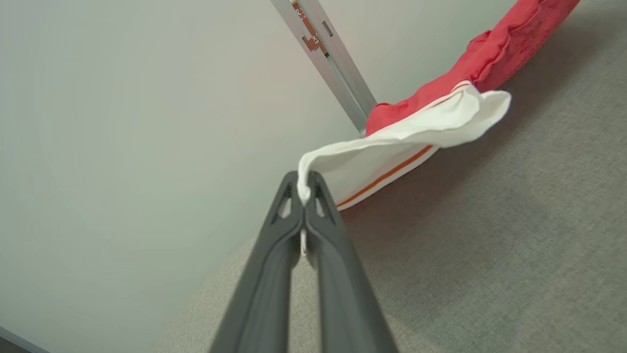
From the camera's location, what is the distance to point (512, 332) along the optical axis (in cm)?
17.8

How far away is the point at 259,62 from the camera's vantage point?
60.9cm

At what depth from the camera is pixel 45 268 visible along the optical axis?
2.103 ft

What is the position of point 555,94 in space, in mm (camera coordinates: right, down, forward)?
(227, -78, 281)

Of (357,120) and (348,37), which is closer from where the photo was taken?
(348,37)

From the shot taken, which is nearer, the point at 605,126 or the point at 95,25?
the point at 605,126

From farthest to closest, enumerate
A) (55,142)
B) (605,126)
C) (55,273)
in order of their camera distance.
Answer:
(55,273) > (55,142) > (605,126)

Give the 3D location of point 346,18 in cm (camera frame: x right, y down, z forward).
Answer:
(7.2, -34.6, 62.7)

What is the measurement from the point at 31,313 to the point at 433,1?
4.098 feet

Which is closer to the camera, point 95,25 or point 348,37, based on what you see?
point 95,25

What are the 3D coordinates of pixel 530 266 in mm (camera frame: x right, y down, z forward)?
(139, 58, 196)

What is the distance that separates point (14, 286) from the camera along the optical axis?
634mm

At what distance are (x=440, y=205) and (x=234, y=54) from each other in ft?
1.667

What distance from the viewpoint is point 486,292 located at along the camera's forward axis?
200mm

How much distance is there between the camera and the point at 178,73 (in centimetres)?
57.0

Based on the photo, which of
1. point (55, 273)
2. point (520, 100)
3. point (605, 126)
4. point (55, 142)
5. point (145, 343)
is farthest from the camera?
point (145, 343)

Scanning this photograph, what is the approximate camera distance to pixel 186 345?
0.348 metres

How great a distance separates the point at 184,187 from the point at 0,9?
0.471 metres

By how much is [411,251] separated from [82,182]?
2.232 ft

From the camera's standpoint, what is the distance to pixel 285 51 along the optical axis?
617mm

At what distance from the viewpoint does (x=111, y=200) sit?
62.9cm

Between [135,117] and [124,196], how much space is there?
188mm

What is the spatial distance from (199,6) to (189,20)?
0.033 metres
